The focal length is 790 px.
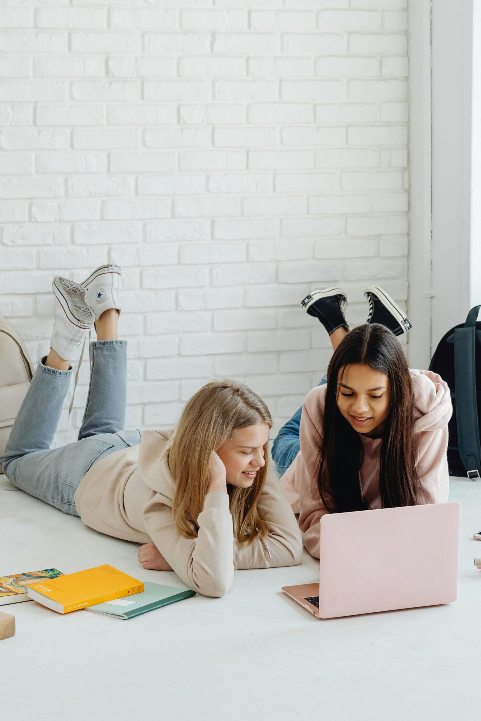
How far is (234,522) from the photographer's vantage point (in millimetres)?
1841

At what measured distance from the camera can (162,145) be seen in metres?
2.95

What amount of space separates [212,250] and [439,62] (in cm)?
112

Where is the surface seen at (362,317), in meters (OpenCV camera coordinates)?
(0.49, -0.18, 3.17)

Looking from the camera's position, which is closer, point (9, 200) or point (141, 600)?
point (141, 600)

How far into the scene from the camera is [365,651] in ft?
4.78

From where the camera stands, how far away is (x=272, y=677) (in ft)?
4.49

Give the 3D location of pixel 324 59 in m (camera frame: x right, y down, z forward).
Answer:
(0.33, -1.17, 3.03)

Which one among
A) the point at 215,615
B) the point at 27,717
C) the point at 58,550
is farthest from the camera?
the point at 58,550

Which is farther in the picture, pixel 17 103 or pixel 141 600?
pixel 17 103

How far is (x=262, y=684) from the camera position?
1345 millimetres

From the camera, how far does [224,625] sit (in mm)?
1582

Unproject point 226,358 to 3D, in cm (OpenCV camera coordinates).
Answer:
(-5, -1, 310)

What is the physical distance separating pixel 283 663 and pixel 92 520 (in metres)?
0.89

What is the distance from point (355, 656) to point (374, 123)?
2.26 metres

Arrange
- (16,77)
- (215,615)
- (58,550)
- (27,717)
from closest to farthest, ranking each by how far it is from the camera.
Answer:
(27,717), (215,615), (58,550), (16,77)

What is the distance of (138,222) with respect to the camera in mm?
2968

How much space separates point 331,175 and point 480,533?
1.59 meters

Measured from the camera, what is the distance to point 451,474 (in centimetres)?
273

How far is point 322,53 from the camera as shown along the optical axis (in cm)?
303

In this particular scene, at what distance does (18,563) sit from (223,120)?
5.99 feet

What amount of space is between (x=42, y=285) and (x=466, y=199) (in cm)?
160

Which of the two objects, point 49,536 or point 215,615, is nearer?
point 215,615
